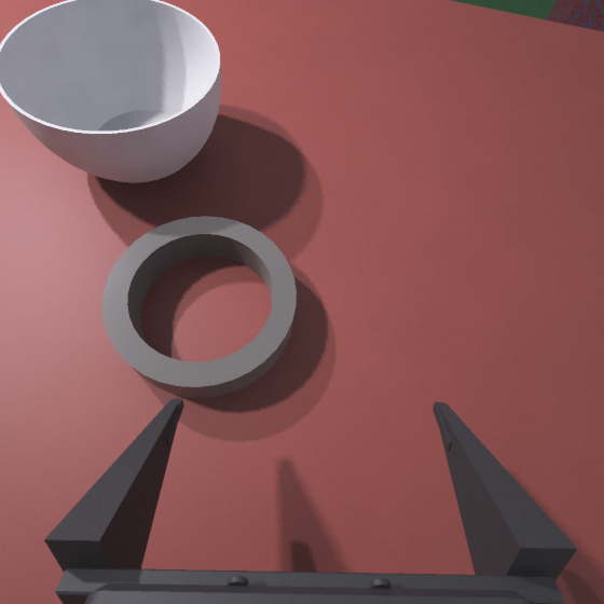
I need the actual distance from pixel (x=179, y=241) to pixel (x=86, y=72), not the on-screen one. approx. 14.9 centimeters
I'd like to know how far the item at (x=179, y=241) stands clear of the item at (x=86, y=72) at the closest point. approx. 3.4 centimeters
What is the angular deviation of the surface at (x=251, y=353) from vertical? approx. 90°
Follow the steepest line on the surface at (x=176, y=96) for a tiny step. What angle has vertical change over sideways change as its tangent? approx. 53°
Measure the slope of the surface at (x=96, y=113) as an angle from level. approx. 48°
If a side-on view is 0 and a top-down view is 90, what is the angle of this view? approx. 64°
